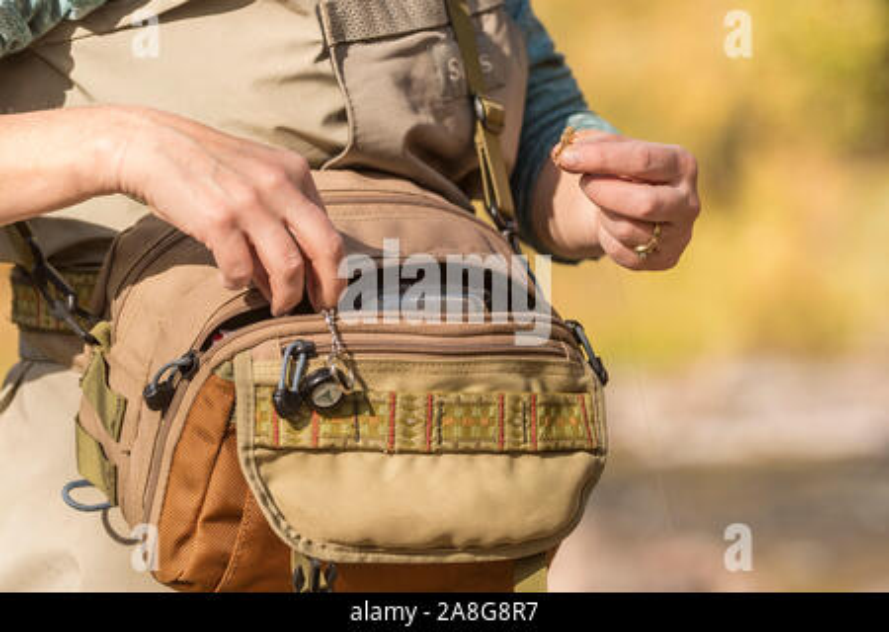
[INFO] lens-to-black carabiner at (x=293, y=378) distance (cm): 91.1
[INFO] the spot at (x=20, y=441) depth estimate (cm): 106.8
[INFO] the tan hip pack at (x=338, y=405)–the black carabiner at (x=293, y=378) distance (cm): 3.0
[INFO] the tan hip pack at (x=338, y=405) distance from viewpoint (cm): 92.5
